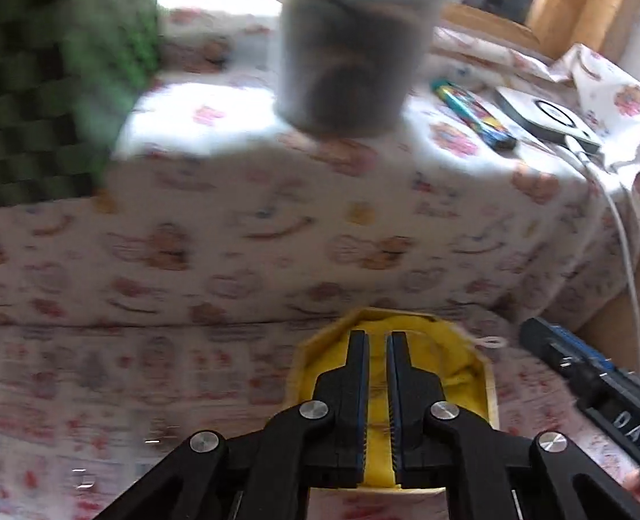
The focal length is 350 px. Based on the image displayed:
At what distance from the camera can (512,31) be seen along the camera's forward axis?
25.0 centimetres

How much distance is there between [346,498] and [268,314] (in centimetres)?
13.6

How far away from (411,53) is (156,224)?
0.15 metres

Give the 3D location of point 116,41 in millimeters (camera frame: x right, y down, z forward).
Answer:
(-93, -92, 112)

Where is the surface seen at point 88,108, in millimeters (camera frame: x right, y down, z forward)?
(-88, -54, 102)

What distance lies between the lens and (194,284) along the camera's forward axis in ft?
0.69

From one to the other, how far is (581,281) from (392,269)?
0.796 ft

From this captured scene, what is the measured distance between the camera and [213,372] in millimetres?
225

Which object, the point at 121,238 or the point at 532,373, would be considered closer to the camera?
the point at 121,238

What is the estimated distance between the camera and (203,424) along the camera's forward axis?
20.1 cm

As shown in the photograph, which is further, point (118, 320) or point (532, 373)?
point (532, 373)

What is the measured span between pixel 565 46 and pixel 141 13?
0.38 metres

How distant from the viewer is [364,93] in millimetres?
152

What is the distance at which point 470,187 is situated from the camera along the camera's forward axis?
17.6cm

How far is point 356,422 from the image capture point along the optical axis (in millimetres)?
77

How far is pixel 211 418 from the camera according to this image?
0.20 m

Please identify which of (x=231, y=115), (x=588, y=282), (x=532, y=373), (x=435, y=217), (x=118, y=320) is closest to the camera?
(x=231, y=115)
